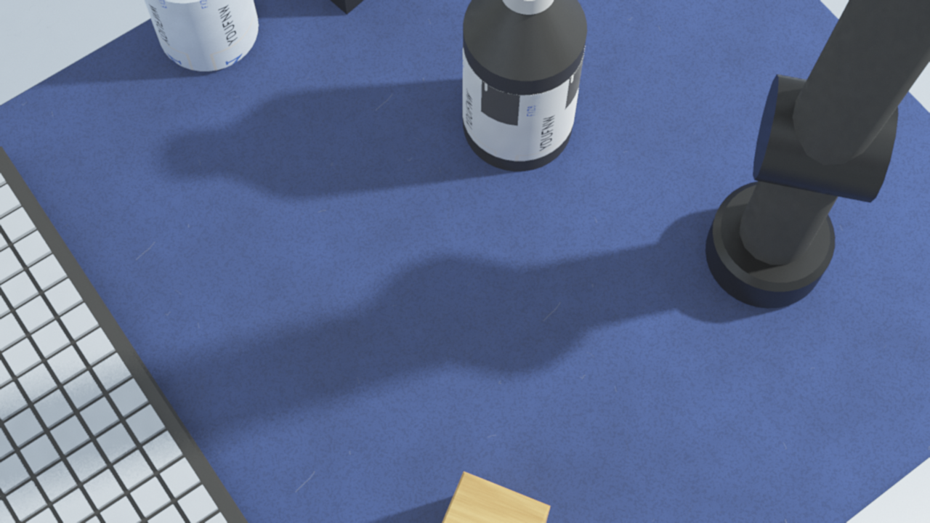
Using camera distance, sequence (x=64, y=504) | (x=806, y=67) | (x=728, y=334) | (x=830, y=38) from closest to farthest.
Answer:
(x=830, y=38) → (x=64, y=504) → (x=728, y=334) → (x=806, y=67)

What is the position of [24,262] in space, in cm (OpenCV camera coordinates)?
(-26.2, 0.1, 82.2)

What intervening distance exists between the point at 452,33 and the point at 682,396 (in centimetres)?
28.2

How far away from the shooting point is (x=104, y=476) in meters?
0.768

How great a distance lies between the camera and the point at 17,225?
82.8 centimetres

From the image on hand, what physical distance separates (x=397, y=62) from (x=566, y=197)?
14.3 centimetres

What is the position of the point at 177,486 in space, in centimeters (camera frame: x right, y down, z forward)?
(-16.0, 12.5, 76.6)

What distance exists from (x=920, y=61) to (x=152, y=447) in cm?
45.8

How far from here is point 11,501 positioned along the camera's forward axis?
0.763m

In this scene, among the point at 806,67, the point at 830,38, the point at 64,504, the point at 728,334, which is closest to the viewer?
the point at 830,38

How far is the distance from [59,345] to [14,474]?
0.256 feet

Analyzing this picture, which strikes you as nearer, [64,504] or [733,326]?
[64,504]

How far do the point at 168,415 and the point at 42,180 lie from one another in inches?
7.17

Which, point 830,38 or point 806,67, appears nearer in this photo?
point 830,38

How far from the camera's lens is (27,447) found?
30.51 inches

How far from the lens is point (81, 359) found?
79.8cm

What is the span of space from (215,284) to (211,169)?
0.255 ft

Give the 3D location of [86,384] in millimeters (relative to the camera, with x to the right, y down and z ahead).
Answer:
(-217, 70, 789)

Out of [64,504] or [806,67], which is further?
[806,67]

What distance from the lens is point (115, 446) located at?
2.543ft

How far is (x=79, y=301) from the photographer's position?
31.89 inches

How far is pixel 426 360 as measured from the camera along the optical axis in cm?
81.3

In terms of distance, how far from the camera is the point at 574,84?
2.608ft
